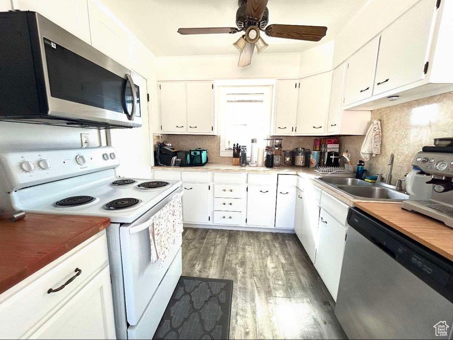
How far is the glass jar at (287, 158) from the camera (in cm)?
277.1
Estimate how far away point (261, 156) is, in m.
2.668
